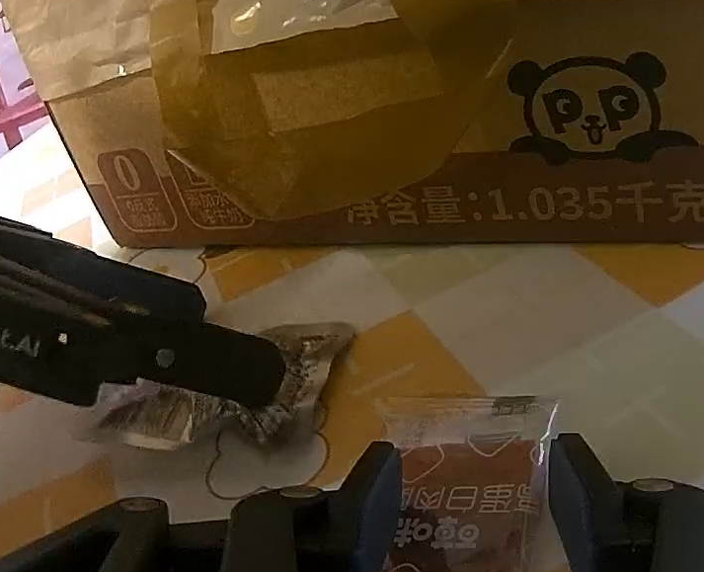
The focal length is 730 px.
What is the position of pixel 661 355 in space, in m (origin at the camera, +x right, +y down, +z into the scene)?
(0.081, 0.019, 0.183)

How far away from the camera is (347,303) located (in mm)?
253

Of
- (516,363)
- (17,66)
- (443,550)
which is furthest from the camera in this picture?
(17,66)

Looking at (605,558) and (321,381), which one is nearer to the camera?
(605,558)

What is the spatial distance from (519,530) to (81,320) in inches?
4.17

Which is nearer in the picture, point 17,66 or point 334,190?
point 334,190

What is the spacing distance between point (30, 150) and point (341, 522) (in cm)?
59.4

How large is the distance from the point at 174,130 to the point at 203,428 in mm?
104

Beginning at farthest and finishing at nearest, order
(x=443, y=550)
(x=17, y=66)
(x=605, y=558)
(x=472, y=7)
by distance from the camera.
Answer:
1. (x=17, y=66)
2. (x=472, y=7)
3. (x=443, y=550)
4. (x=605, y=558)

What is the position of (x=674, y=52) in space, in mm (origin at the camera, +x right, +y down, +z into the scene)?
(86, -64, 179)

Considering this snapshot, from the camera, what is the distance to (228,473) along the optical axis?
8.03 inches

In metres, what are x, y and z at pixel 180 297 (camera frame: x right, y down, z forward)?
(-0.060, 0.004, 0.253)

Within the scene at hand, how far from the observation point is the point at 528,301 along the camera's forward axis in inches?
8.71

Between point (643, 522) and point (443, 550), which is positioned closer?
point (643, 522)

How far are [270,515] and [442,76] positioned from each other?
0.147 m

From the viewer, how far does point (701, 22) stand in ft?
0.558

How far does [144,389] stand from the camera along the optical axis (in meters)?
0.240

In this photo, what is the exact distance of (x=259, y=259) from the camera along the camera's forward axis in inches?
11.83

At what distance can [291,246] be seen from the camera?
0.299 m

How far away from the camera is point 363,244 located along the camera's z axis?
0.281 m

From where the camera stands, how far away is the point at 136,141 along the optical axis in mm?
296

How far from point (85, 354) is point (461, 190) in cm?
13.6

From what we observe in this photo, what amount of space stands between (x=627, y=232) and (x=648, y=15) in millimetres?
73
